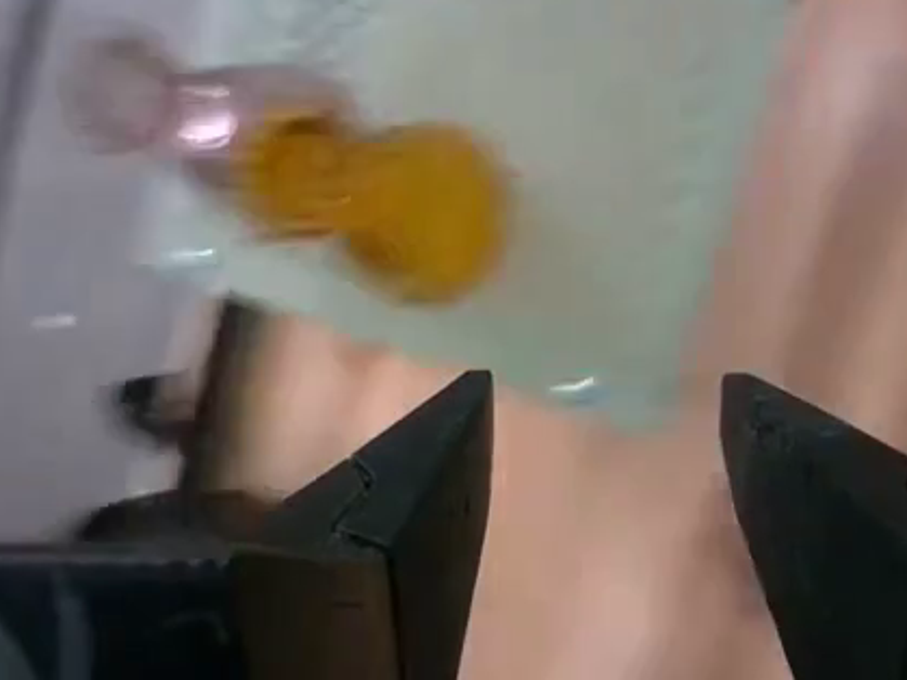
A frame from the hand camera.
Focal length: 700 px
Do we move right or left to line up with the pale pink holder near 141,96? Left.
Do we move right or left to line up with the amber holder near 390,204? Left.
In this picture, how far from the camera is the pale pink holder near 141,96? 195 mm.
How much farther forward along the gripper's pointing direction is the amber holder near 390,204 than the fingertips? 140 mm.
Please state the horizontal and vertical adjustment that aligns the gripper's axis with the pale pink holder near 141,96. Left 124 mm, then up 42 mm.
